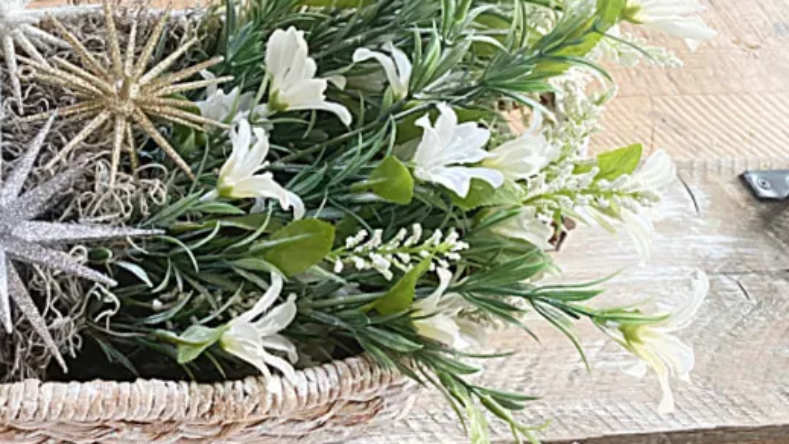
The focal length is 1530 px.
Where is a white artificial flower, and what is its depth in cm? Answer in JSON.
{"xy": [665, 344], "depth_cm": 74.3}
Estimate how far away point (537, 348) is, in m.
0.920
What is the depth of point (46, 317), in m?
0.759
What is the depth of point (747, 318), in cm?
95.4
